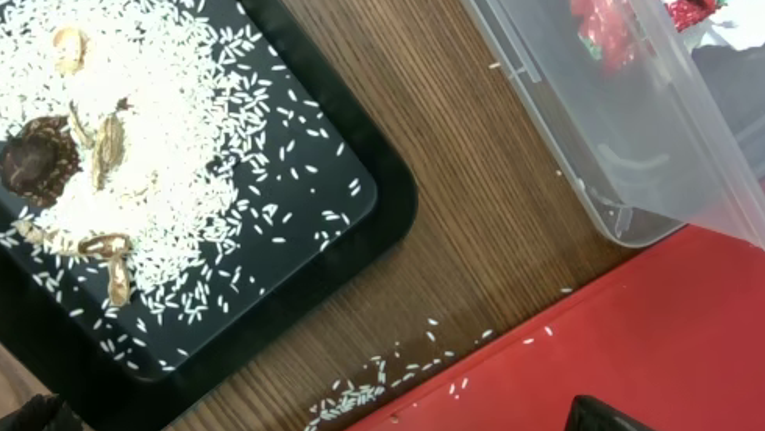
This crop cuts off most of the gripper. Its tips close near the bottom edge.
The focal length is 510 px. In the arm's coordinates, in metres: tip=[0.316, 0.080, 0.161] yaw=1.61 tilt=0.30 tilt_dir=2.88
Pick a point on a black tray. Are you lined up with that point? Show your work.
Black tray: at (125, 403)
Spot straight below the gripper: (290, 251)
Error right in the image ≈ -0.084 m
Error up in the image ≈ -0.075 m
Image right, in the arm's axes = (cos(yaw), sin(yaw)) = (cos(1.61), sin(1.61)) = (-0.039, 0.999)
Image up, in the arm's axes = (-sin(yaw), cos(yaw)) = (-0.999, -0.039)
Move = error right · image right + error up · image up = -0.084 · (-0.039, 0.999) + (-0.075) · (-0.999, -0.039) = (0.078, -0.081) m
Goal = tip + move = (0.316, 0.080) + (0.078, -0.081) = (0.394, -0.001) m
Distance to move = √(0.078² + (-0.081)²) = 0.112 m
Lined up (within 0.02 m)? 0.112 ≥ 0.02, so no
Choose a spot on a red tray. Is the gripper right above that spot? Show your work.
Red tray: at (684, 338)
Spot straight below the gripper: (290, 251)
Error right in the image ≈ 0.231 m
Error up in the image ≈ -0.054 m
Image right, in the arm's axes = (cos(yaw), sin(yaw)) = (cos(1.61), sin(1.61)) = (-0.039, 0.999)
Image up, in the arm's axes = (-sin(yaw), cos(yaw)) = (-0.999, -0.039)
Move = error right · image right + error up · image up = 0.231 · (-0.039, 0.999) + (-0.054) · (-0.999, -0.039) = (0.045, 0.233) m
Goal = tip + move = (0.316, 0.080) + (0.045, 0.233) = (0.361, 0.313) m
Distance to move = √(0.045² + 0.233²) = 0.237 m
Lined up (within 0.02 m)? 0.237 ≥ 0.02, so no
